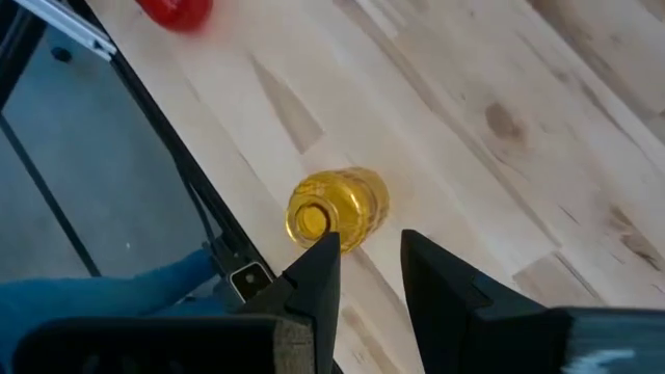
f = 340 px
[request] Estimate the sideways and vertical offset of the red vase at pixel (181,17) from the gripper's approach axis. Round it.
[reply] To line the gripper up with the red vase at pixel (181,17) in its own frame, it should move 0.16 m to the left and 0.10 m up.
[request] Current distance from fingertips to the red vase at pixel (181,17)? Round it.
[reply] 0.32 m from the fingertips.
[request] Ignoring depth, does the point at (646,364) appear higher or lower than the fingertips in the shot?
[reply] The point at (646,364) is lower in the shot.
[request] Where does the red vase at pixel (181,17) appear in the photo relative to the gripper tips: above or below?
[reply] In the photo, the red vase at pixel (181,17) is above the gripper tips.
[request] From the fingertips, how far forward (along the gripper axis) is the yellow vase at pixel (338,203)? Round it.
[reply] Still 0.10 m.
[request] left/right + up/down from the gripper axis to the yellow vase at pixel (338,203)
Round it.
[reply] It's 0.01 m to the left and 0.03 m down in the gripper's frame.
